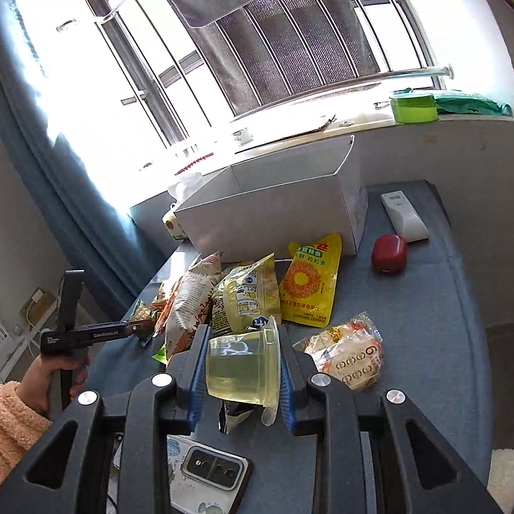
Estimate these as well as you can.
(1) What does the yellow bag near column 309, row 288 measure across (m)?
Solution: About 0.063 m.
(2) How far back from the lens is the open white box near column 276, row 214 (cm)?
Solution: About 33.2 cm.
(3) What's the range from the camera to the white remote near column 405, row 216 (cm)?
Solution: About 29.0 cm.
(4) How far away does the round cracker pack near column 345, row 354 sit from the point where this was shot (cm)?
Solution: About 20.1 cm.
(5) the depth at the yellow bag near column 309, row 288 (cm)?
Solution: About 28.6 cm.
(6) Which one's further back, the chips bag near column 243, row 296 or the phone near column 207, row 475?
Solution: The chips bag.
